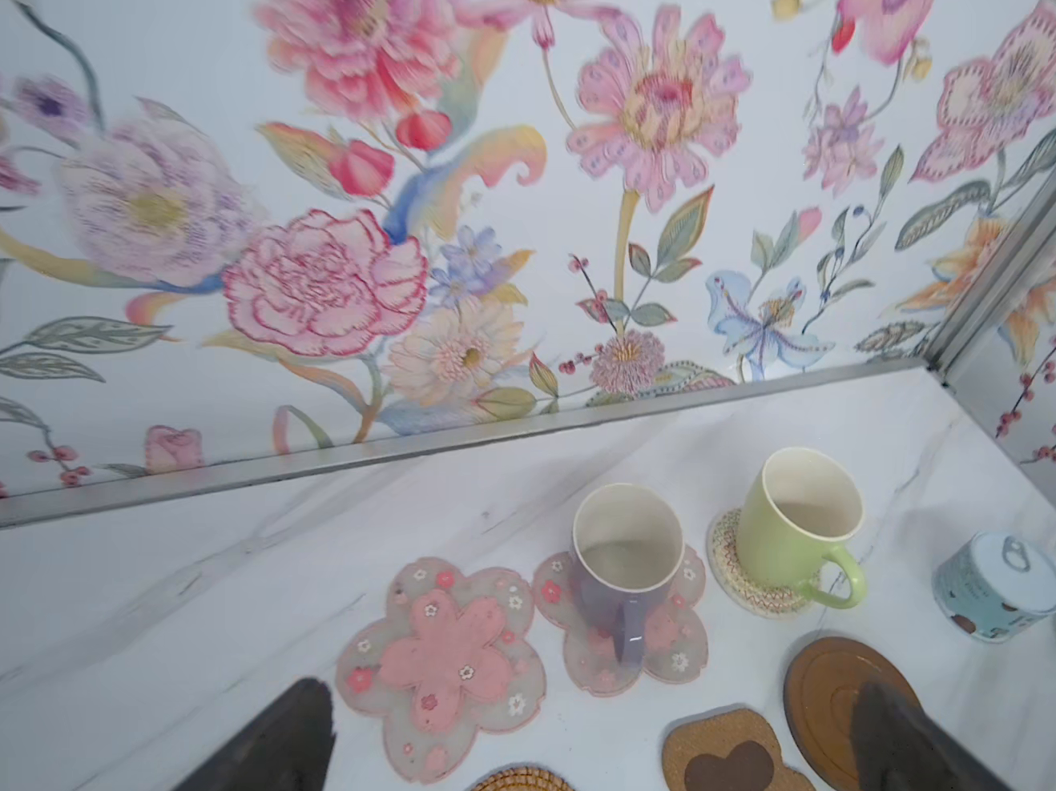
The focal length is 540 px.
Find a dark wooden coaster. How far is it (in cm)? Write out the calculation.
Pixel: (836, 666)
Edge pixels: (809, 763), (874, 651)
Size in the image = √((874 - 809)² + (763 - 651)²) = 129 px
Real size ≈ 10.6 cm
Distance = focal length × real size / size in the image = 540 × 10.6 / 129 = 44.4 cm
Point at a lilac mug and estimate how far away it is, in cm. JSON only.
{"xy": [628, 536], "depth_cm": 47.9}
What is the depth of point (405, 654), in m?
0.42
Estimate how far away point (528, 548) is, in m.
0.49
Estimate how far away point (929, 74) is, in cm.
48.0
